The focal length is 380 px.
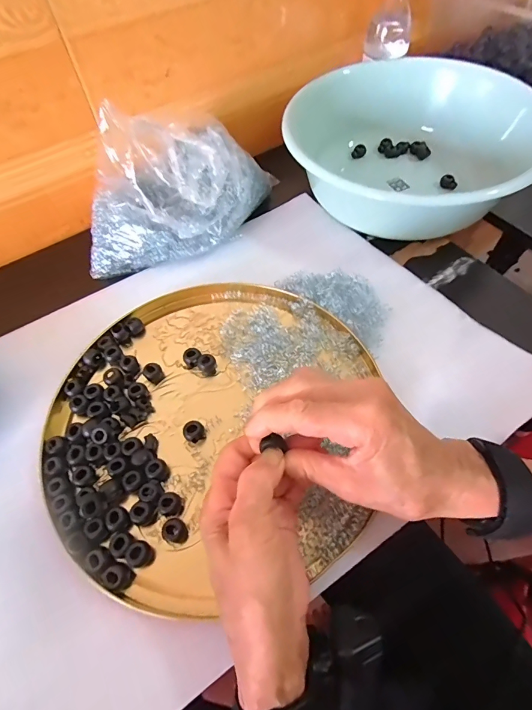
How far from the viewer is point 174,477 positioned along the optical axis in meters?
0.316

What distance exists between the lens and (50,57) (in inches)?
14.26

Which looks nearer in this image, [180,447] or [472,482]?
[472,482]

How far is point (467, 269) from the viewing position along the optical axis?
1.434ft

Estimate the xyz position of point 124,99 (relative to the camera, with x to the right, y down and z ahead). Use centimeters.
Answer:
(-15.6, -28.2, 42.0)

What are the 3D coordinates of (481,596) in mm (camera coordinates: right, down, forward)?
(227, 254, 401)

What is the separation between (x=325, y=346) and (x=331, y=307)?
4.4 cm

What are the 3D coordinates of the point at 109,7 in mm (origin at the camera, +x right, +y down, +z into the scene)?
(-148, -329, 360)

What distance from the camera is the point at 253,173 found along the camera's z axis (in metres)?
0.452

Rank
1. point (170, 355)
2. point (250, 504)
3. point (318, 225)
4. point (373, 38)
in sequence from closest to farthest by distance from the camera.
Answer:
point (250, 504) → point (170, 355) → point (318, 225) → point (373, 38)

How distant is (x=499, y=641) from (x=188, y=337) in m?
0.427

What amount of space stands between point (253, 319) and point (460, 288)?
25.5 centimetres

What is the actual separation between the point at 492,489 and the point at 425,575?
240 mm

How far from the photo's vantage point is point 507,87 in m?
0.459

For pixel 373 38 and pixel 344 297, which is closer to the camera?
pixel 344 297

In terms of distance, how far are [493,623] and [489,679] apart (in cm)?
4.9

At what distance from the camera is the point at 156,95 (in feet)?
1.431

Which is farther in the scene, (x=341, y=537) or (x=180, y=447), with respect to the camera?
(x=180, y=447)

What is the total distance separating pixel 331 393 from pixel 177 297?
0.240 m

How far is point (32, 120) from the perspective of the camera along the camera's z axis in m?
0.390

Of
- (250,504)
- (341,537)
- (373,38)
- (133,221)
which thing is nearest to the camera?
(250,504)

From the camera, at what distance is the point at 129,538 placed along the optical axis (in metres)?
0.285

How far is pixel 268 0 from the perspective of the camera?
43.4 cm
